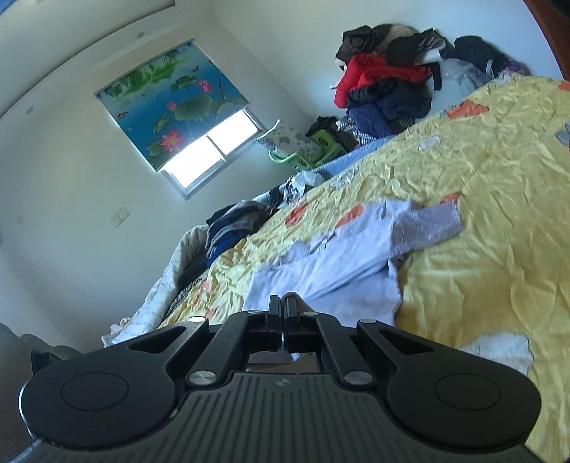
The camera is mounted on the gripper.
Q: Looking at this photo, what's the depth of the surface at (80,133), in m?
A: 1.85m
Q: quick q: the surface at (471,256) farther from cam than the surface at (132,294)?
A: nope
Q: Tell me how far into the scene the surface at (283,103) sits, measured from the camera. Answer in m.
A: 2.77m
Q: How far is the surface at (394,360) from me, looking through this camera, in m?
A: 0.06m
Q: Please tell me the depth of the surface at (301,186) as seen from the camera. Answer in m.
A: 1.03m
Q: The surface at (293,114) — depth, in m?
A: 2.81m
